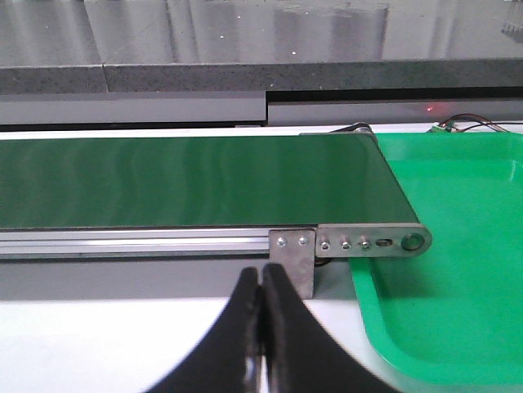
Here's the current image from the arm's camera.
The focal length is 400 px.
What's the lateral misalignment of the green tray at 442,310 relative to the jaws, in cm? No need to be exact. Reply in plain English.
13 cm right to line up with the green tray at 442,310.
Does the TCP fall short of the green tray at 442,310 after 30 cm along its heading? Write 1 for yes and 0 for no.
0
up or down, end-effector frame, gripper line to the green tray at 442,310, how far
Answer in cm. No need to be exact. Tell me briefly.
Just 12 cm down.
